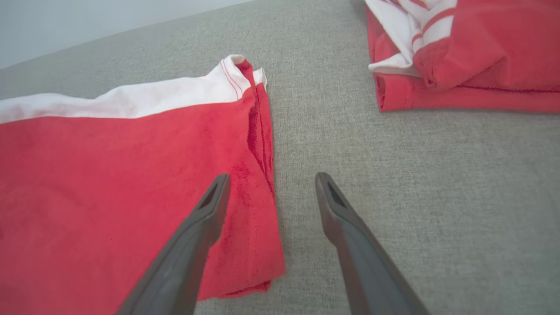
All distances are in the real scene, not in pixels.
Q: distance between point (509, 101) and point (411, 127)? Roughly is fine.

2 inches.

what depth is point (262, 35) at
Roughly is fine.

9 inches.

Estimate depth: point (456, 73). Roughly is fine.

5 inches.

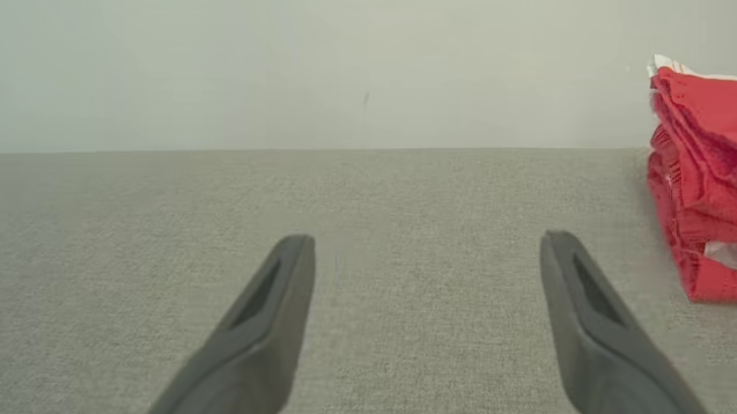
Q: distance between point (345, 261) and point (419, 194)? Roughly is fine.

4 inches.

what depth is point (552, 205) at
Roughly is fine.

14 inches.

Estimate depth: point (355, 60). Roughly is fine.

25 inches.

